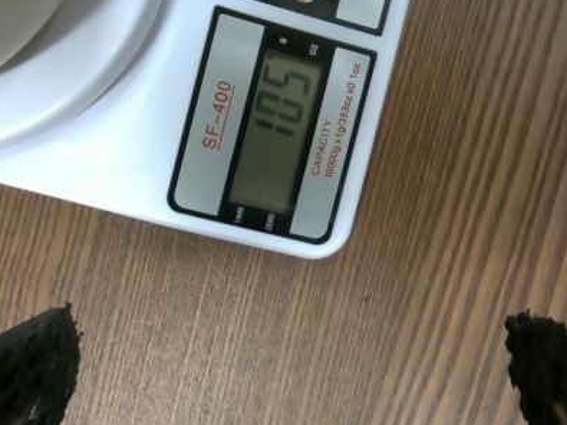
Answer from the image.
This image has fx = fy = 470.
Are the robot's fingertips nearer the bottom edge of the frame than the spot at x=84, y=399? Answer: no
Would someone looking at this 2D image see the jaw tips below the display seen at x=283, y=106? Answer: yes
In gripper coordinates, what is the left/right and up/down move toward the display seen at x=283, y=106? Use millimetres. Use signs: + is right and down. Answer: [-7, -24]
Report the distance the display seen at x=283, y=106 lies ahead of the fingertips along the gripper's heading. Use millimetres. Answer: 77
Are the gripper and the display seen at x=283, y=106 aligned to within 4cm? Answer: yes
